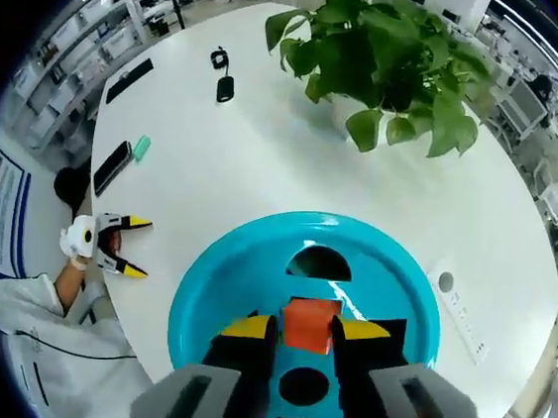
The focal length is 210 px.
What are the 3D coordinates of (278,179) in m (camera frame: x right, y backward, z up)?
(-0.002, -0.374, 0.053)

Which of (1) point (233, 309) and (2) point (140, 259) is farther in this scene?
(2) point (140, 259)

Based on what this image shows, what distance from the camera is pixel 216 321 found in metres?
0.122

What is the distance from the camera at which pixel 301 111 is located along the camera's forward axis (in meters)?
0.431

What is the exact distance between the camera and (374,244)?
129mm

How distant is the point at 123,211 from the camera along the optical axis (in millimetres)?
384

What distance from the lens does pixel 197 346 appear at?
11.5 centimetres

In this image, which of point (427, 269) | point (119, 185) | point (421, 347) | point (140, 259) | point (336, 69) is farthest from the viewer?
point (119, 185)

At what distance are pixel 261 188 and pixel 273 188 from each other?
0.021 meters

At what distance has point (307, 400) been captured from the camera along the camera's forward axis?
0.098m

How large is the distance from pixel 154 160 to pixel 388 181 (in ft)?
1.680

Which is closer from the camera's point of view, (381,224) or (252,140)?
(381,224)

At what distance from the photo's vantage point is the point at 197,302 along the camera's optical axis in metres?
0.123

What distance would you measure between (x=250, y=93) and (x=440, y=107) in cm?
43.0

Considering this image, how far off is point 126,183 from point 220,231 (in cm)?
30.3

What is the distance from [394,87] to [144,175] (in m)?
0.512

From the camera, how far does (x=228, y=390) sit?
4.5 centimetres

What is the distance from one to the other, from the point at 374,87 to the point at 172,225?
0.395m

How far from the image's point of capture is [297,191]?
0.363 metres

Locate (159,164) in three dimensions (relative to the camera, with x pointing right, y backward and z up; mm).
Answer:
(-277, -416, 105)

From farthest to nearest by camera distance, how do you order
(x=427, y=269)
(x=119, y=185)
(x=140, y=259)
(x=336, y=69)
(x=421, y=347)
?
(x=119, y=185)
(x=140, y=259)
(x=427, y=269)
(x=336, y=69)
(x=421, y=347)

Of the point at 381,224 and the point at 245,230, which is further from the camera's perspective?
the point at 381,224

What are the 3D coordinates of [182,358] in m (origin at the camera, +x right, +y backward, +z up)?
(-0.072, -0.108, -0.103)
